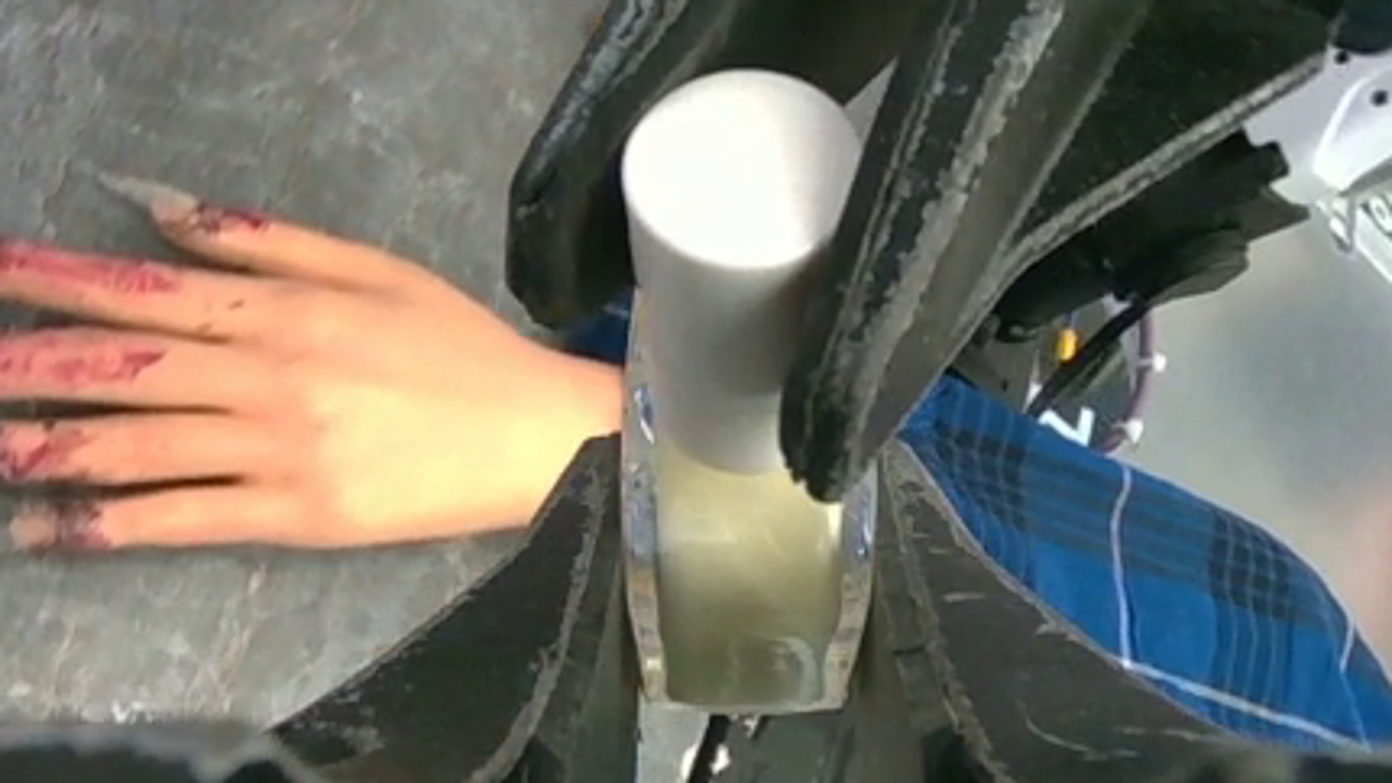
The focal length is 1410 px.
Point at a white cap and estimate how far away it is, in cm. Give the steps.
Position in the image: (736, 169)
Endpoints: (632, 242), (811, 286)
Span in the image = √((811 − 632)² + (286 − 242)²) = 184 px
Physical span ≈ 1.2 cm
Distance from the camera = focal length × physical span / span in the image = 1410 × 1.2 / 184 = 9.2 cm
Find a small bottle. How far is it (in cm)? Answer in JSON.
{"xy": [746, 551], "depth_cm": 11.4}
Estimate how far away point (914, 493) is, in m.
0.122
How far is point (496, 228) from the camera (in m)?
0.448
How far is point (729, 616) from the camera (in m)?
0.118
